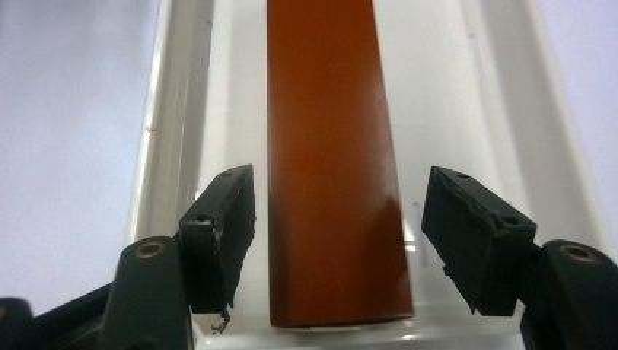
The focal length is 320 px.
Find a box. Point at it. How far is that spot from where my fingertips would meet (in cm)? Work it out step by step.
Where the fingertips would meet: at (333, 193), depth ≈ 11.2 cm
Box: at (328, 146), depth ≈ 12.1 cm
Ahead = object depth − fingertip depth = 12.1 − 11.2 = 0.9 cm
Right of the fingertips ≈ -0.1 cm
Down from the fingertips ≈ -1.7 cm
Straight-line distance = √(ahead² + right² + down²) = √(0.9² + (-0.1)² + (-1.7)²) = 1.9 cm
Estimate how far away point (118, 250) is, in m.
0.157
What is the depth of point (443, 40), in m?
0.212
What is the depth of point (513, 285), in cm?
7.1
